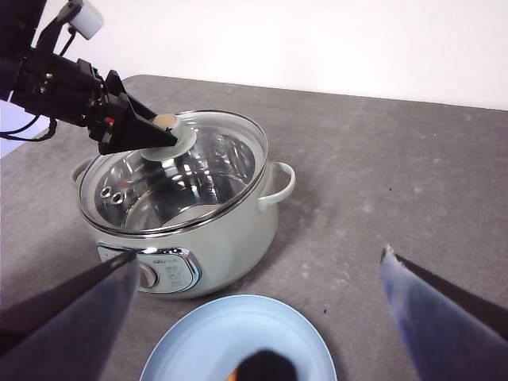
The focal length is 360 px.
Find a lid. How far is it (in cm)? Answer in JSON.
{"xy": [154, 190], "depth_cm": 51.4}
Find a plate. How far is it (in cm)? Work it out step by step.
Position in the image: (226, 329)
Edge pixels: (163, 337), (321, 337)
Apparent size = 321 - 163 = 158 px
Real size: about 17.4 cm
Distance = focal length * real size / apparent size = 360 * 17.4 / 158 = 39.6 cm
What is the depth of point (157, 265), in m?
0.383
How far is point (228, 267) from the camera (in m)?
0.423
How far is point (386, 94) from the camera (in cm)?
77.0
